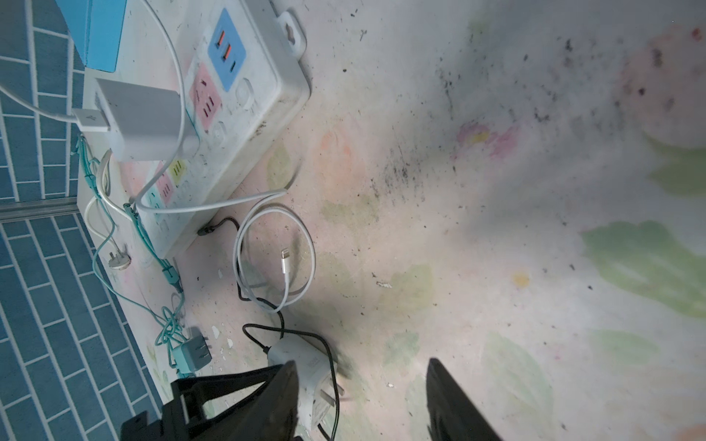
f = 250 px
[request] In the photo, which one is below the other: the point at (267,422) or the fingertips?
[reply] The point at (267,422).
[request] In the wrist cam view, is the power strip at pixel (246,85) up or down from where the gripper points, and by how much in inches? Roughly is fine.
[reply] Up 4 inches.
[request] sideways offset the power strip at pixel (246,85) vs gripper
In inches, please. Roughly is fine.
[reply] Left 3 inches.
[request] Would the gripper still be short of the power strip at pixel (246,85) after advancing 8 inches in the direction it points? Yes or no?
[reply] No.
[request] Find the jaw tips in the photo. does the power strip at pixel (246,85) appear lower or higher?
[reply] Higher.
